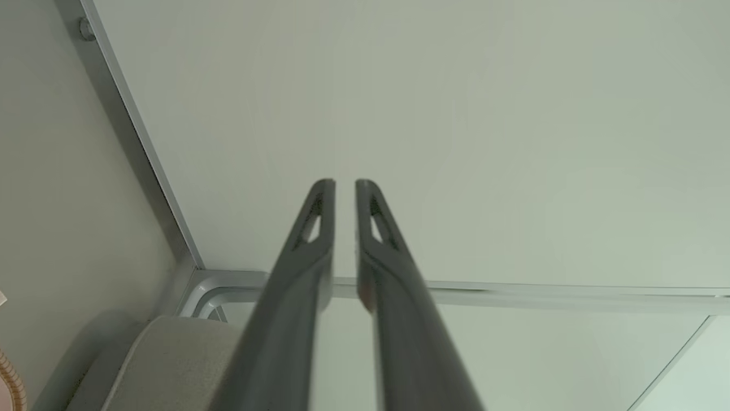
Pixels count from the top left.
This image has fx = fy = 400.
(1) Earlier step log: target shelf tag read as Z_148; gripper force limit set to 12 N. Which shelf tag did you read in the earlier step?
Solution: The shelf tag I read was Z_148.
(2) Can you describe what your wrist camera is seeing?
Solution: My two dark gripper fingers point toward pale, flat panels edged with light grey strips, with a grey padded-looking object at the lower left.
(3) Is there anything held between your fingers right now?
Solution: No, nothing
(4) What's the depth of the spot at pixel [599, 214] in this frame? (Unit: inches)
Solution: 28.0 inches
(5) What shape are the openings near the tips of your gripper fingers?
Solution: Narrow, elongated slots
